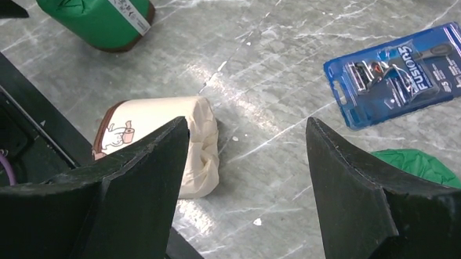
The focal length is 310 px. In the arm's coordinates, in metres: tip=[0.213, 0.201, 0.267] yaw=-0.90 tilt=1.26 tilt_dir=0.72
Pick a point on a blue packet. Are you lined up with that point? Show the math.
Blue packet: at (382, 82)
Going straight down, the gripper lands at: (283, 178)
Offset right in the image ~ 0.134 m
Offset up in the image ~ 0.119 m
Image right, in the arm's axes = (cos(yaw), sin(yaw)) = (cos(-0.90), sin(-0.90)) = (0.622, -0.783)
Image up, in the arm's axes = (-sin(yaw), cos(yaw)) = (0.783, 0.622)
Move = offset right * image right + offset up * image up = 0.134 * (0.622, -0.783) + 0.119 * (0.783, 0.622) = (0.177, -0.031) m
Goal = tip + move = (0.213, 0.201) + (0.177, -0.031) = (0.390, 0.170) m
Length of the move = sqrt(0.177**2 + (-0.031)**2) = 0.180 m
Lined up (within 0.02 m)? 0.180 >= 0.02, so no
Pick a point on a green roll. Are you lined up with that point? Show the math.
Green roll: at (103, 8)
Going straight down, the gripper lands at: (283, 178)
Offset right in the image ~ -0.217 m
Offset up in the image ~ 0.201 m
Image right, in the arm's axes = (cos(yaw), sin(yaw)) = (cos(-0.90), sin(-0.90)) = (0.622, -0.783)
Image up, in the arm's axes = (-sin(yaw), cos(yaw)) = (0.783, 0.622)
Move = offset right * image right + offset up * image up = -0.217 * (0.622, -0.783) + 0.201 * (0.783, 0.622) = (0.022, 0.295) m
Goal = tip + move = (0.213, 0.201) + (0.022, 0.295) = (0.235, 0.496) m
Length of the move = sqrt(0.022**2 + 0.295**2) = 0.296 m
Lined up (within 0.02 m)? 0.296 >= 0.02, so no
